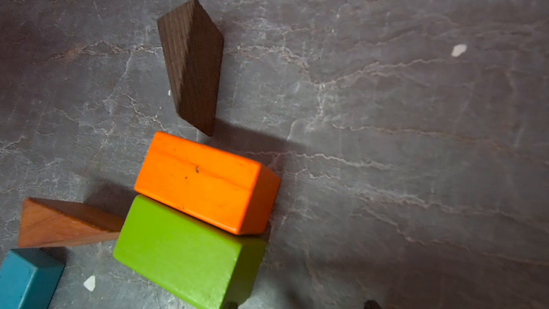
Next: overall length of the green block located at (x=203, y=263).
I make the green block located at (x=203, y=263) about 6.6 centimeters.
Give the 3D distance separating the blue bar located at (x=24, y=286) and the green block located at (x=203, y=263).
Looks like 12.7 centimeters.
